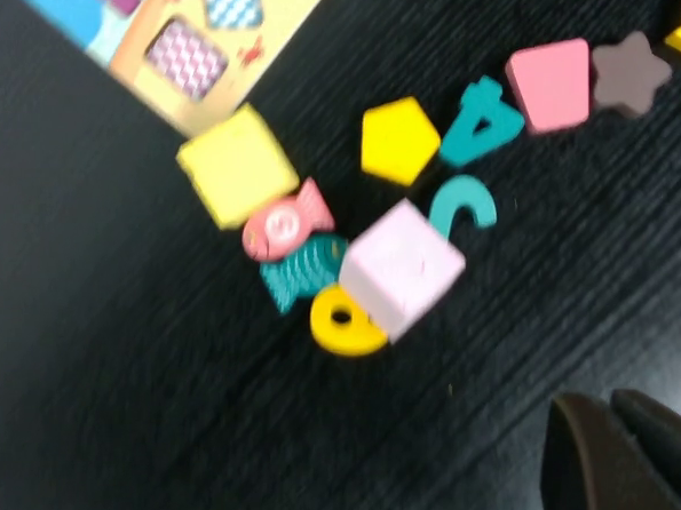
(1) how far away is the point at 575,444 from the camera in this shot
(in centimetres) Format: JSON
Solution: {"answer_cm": 9.6}
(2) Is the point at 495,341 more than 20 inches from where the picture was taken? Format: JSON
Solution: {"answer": false}
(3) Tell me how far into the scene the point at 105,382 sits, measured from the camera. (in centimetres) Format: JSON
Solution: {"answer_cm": 33.2}
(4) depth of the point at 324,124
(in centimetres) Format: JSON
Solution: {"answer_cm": 32.8}
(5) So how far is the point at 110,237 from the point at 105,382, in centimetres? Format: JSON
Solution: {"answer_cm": 6.9}
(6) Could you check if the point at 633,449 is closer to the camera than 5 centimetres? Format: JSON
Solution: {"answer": false}
